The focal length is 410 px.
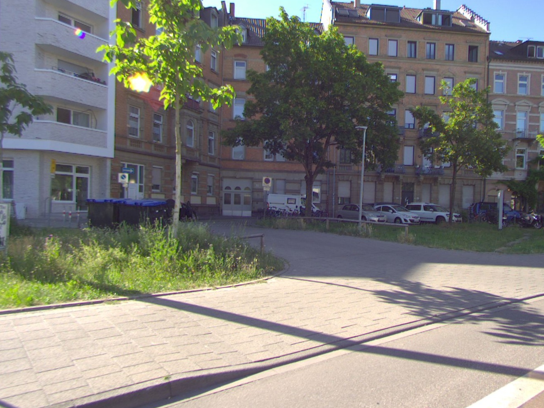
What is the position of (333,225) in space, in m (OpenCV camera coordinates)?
(3.66, 1.20, 23.98)

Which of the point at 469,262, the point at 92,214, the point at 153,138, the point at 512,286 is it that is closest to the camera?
the point at 512,286

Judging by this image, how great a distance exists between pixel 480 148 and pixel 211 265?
789 inches

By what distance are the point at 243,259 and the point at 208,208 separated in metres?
29.4

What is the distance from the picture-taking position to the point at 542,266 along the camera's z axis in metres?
10.2

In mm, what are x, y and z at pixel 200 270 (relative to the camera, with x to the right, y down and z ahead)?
(-1353, 1226, 7928)

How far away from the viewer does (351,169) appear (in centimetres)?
3975

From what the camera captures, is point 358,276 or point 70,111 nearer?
point 358,276

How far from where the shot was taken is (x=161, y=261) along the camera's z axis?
801 centimetres

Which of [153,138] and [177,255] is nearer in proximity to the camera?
[177,255]

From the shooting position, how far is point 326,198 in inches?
1563

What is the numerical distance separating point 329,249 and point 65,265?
734 centimetres

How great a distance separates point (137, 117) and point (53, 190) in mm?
7889

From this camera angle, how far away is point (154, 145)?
3111 centimetres

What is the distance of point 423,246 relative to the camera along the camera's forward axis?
13613mm

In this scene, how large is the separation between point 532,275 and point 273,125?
16.8 metres

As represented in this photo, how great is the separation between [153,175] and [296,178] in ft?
45.7

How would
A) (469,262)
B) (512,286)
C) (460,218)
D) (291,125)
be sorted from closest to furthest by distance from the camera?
(512,286) → (469,262) → (291,125) → (460,218)

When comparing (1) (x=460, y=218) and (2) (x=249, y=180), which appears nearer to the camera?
(1) (x=460, y=218)

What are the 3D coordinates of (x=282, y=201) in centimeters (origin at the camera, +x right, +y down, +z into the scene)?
(96, -22, 3559)

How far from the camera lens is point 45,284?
21.9 feet

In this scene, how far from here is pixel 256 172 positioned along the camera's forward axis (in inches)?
1557

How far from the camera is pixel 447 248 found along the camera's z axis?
43.2ft
